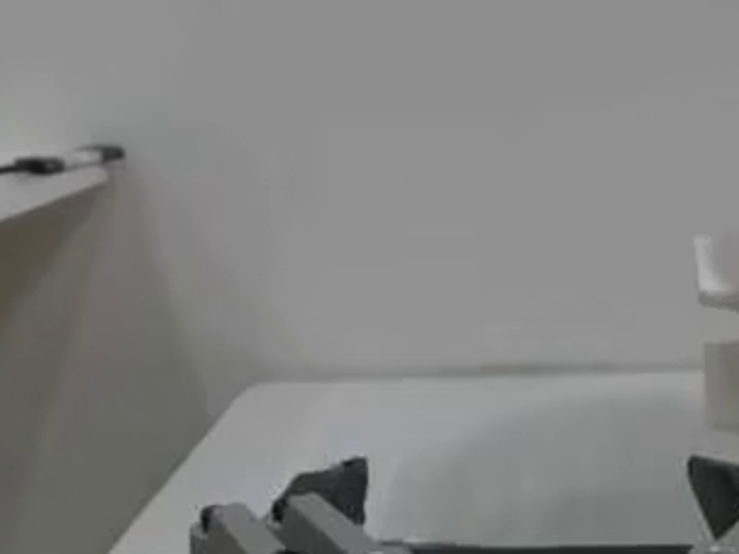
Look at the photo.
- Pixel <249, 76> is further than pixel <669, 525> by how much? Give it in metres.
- 0.210 m
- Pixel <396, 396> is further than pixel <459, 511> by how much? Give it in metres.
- 0.168 m
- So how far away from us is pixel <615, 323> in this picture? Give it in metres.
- 0.666 m
